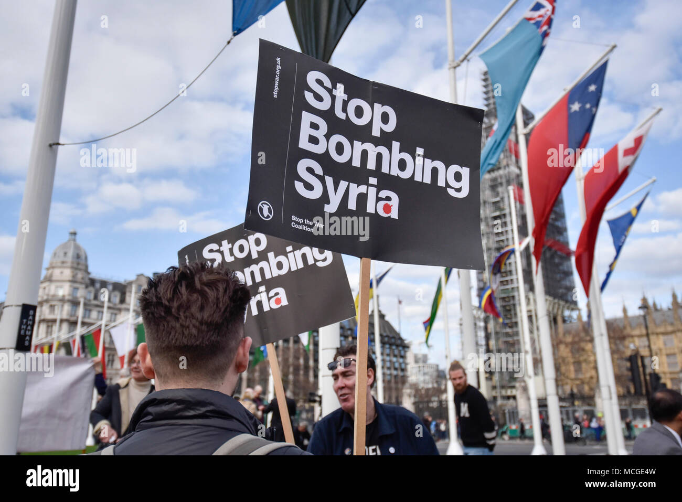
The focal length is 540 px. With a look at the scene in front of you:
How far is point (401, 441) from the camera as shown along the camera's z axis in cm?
375

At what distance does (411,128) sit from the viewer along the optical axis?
11.9ft

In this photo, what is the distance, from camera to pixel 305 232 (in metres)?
3.13

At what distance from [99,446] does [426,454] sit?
522 cm

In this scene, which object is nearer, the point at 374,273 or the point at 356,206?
the point at 356,206

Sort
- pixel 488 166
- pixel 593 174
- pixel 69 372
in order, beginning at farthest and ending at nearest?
pixel 593 174
pixel 488 166
pixel 69 372

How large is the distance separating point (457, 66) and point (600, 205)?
4543 mm

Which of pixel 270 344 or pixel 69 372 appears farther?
pixel 69 372

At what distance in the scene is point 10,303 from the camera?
16.5ft

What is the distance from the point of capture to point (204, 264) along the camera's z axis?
1841 millimetres

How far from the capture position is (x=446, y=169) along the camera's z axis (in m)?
3.73

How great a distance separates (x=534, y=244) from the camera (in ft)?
41.8

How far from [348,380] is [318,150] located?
1.85 meters

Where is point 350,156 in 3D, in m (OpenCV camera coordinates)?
(0.06, -0.60, 3.39)

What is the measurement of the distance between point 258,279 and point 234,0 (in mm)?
4386

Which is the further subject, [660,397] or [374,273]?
[374,273]

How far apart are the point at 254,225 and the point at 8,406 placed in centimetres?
342

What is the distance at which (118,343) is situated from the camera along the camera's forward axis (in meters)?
23.2

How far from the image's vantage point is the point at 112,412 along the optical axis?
20.6ft

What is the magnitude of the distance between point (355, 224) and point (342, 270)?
1.11m

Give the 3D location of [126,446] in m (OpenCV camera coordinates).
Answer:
(-0.58, 0.53, 1.45)

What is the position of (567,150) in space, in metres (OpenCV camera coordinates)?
(5.08, -2.25, 12.02)

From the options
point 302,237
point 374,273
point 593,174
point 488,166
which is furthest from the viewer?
point 374,273
